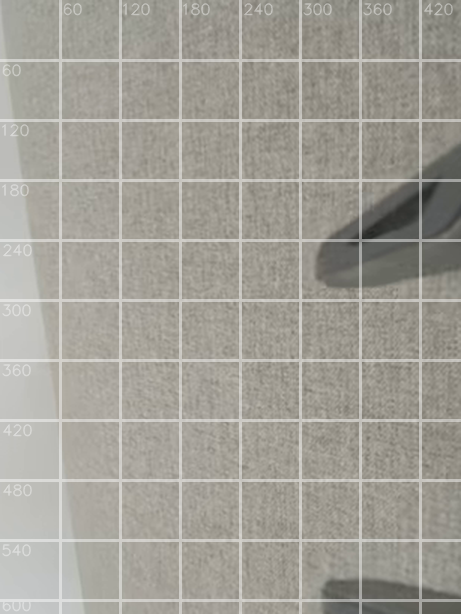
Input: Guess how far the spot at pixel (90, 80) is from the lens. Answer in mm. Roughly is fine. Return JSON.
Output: {"value_mm": 254}
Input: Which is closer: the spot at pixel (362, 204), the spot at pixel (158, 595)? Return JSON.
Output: {"value": "spot at pixel (362, 204)"}
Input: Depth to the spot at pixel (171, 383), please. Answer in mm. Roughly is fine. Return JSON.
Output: {"value_mm": 235}
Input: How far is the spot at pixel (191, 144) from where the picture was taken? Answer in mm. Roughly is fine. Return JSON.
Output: {"value_mm": 207}
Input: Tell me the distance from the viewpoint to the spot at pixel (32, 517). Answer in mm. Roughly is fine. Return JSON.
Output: {"value_mm": 529}
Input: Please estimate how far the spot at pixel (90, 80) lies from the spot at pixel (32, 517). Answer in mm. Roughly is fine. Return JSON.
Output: {"value_mm": 367}
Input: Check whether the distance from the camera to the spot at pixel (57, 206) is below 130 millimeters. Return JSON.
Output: {"value": false}
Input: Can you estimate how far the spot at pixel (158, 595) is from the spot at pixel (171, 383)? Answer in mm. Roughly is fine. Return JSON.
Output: {"value_mm": 91}
